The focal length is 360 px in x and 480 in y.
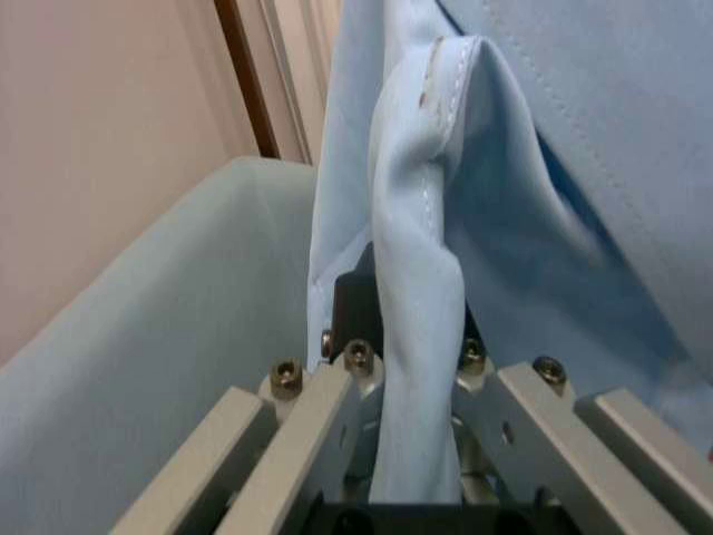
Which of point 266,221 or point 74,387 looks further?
point 266,221

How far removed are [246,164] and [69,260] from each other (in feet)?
1.066

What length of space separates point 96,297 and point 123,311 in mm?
38

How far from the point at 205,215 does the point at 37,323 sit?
0.845 feet

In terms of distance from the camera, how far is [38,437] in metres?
0.379

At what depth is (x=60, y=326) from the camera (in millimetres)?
449

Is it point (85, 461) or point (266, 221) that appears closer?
point (85, 461)

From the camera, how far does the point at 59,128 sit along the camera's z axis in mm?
519

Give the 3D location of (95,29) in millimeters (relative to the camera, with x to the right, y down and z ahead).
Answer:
(-406, -284, 564)

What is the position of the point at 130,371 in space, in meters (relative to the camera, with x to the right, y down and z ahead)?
(-0.290, 0.100, 0.470)

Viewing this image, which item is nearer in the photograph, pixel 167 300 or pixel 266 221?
pixel 167 300

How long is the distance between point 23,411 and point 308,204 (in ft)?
1.602

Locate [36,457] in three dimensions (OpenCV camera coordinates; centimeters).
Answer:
(-32.8, 14.5, 37.2)

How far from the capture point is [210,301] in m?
0.606

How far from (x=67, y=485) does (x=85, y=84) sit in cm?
43.5

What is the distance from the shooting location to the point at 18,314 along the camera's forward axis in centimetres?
47.3

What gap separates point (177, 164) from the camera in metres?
0.715

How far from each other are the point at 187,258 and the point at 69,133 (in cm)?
21.2

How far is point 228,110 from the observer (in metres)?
0.826

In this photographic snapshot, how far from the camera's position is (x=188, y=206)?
63.2 centimetres

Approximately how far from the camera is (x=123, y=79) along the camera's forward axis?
0.608m
